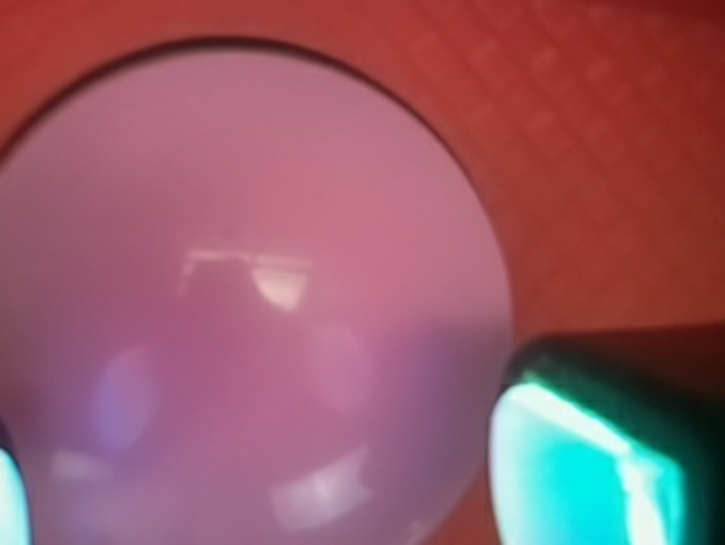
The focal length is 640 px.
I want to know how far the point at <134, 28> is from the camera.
4.0 inches

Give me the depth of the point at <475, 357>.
4.6 inches

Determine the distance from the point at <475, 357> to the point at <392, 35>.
2.3 inches

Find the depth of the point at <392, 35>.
4.5 inches

